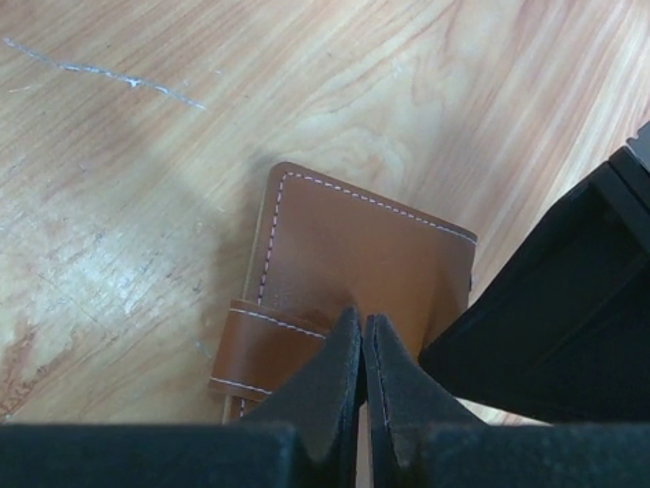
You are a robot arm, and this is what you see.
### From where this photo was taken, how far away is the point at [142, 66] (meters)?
0.146

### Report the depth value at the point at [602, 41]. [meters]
0.275

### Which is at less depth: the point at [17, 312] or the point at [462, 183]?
point at [17, 312]

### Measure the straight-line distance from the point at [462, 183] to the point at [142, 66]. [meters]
0.114

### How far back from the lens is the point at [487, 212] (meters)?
0.217

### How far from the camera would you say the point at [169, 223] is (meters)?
0.148

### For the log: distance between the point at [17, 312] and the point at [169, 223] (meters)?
0.038

